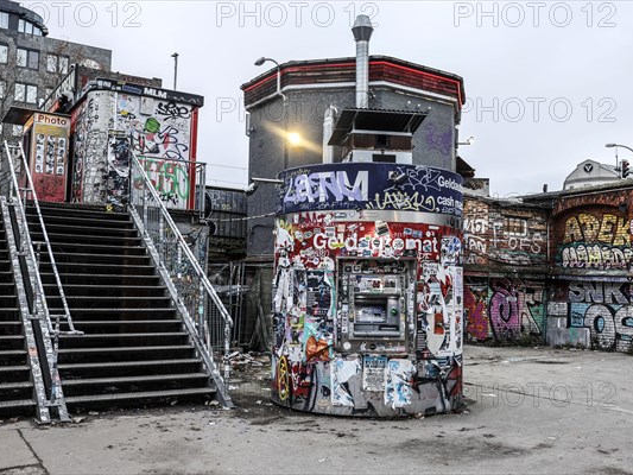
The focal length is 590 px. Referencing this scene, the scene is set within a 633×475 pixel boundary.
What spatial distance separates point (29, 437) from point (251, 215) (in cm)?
1476

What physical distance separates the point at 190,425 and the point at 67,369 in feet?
7.10

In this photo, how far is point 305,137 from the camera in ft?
62.5

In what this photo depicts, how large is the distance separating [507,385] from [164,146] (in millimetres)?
9496

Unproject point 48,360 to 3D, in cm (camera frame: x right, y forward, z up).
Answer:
(-350, 781, -160)

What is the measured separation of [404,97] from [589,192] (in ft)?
23.7

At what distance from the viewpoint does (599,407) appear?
30.6 feet

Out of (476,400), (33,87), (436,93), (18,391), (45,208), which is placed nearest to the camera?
(18,391)

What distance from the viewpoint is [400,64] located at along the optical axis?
60.6 feet

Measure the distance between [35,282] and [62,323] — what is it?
2.41 ft

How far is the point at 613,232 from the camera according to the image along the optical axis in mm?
19210

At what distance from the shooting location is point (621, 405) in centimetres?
958

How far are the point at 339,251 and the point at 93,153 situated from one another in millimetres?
8200

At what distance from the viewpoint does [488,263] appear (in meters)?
20.2

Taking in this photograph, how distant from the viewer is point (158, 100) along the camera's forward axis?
571 inches

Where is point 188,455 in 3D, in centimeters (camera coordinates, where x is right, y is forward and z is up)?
(-132, 614, -225)

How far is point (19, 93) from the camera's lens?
48927 millimetres

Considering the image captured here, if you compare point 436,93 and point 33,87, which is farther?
point 33,87

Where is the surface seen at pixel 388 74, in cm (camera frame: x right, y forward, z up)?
(225, 1829, 506)

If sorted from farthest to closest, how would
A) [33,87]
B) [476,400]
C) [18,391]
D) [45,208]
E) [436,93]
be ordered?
[33,87] > [436,93] > [45,208] > [476,400] > [18,391]

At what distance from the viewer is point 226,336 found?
8342 millimetres

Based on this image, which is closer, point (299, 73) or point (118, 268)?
point (118, 268)
